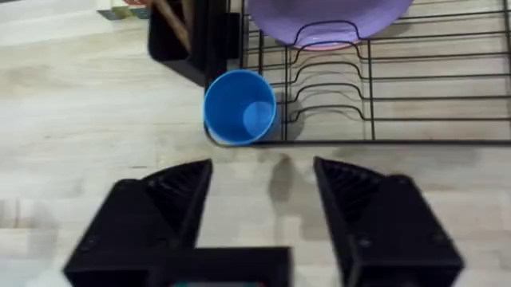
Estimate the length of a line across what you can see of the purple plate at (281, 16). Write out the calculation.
True span ≈ 16.2 cm
Opposite edges: (256, 24), (390, 24)
Apparent span = 390 - 256 = 134 px
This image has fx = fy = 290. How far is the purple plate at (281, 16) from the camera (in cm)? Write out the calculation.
Distance = focal length * true span / apparent span = 290 * 16.2 / 134 = 35.1 cm
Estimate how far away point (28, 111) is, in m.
0.495
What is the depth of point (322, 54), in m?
0.411
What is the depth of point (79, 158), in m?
0.461
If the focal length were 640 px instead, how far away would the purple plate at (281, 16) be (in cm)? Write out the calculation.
Distance = focal length * true span / apparent span = 640 * 16.2 / 134 = 77.4 cm
